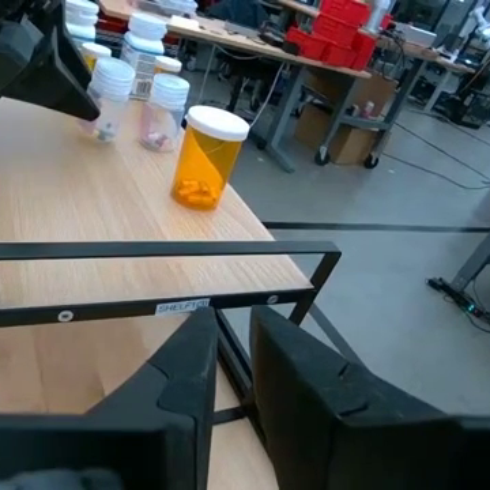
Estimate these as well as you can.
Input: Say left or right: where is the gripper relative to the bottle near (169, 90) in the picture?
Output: right
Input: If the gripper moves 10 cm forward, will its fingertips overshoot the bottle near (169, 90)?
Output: No.
